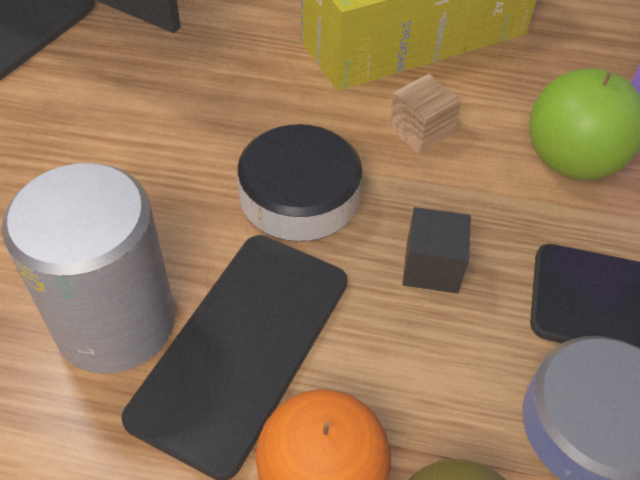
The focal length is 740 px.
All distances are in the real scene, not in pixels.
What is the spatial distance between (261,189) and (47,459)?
20.5 cm

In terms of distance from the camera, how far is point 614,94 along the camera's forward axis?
49.5 centimetres

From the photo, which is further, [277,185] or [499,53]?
[499,53]

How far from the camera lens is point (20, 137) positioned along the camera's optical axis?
1.823 feet

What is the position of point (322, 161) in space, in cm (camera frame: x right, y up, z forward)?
(0.2, 5.3, 49.9)

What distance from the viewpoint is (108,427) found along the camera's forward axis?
0.42m

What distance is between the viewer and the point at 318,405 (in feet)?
1.19

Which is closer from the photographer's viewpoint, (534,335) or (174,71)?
(534,335)

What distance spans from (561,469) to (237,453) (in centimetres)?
17.5

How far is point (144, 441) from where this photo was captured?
0.41m

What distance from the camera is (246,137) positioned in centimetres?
56.3

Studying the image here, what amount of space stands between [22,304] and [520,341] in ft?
1.03

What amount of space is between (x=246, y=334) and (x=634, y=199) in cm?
30.1

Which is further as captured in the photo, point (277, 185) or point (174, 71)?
point (174, 71)

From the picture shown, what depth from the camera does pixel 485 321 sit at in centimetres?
46.6

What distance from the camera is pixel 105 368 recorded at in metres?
0.43

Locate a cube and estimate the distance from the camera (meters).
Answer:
[437,250], 0.453 meters

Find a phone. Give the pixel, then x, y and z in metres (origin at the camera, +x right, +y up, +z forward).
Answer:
[235, 357], at (-0.050, -0.070, 0.436)

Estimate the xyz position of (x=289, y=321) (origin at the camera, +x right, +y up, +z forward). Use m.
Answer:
(-0.019, -0.050, 0.453)
